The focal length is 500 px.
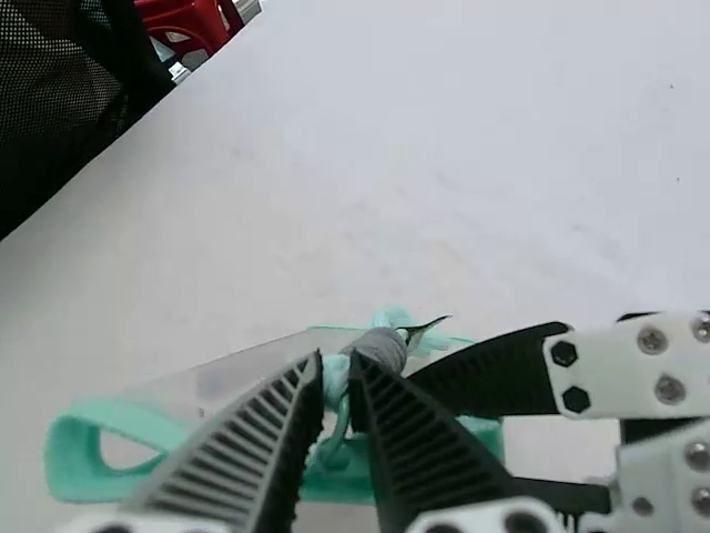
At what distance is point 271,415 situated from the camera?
105mm

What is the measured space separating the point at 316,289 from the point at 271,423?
0.257 metres

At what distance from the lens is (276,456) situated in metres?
0.094

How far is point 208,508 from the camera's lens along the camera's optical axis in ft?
0.266

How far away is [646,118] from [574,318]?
0.164 metres

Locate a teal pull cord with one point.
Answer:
[340,419]

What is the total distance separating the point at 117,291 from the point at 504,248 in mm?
297

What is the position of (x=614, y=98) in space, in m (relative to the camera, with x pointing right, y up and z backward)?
(0.191, 0.127, -0.374)

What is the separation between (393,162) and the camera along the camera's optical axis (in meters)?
0.393

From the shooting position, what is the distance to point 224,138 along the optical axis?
0.444 meters

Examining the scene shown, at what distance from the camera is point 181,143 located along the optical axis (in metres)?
0.452

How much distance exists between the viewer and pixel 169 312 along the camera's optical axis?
379 mm

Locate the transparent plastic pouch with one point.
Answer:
(210, 389)

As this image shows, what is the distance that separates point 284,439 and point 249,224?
31.5 cm

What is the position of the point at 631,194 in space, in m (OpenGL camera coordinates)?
(0.184, 0.050, -0.336)

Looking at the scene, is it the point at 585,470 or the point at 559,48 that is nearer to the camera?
the point at 585,470

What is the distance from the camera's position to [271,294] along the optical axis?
0.366 metres
